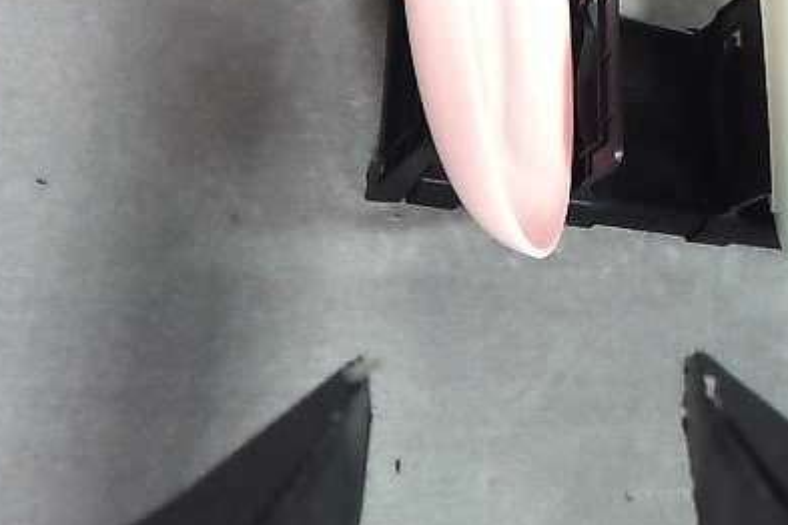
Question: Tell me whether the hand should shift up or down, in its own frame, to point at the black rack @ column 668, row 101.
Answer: down

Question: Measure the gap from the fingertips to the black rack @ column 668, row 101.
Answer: 0.37 m

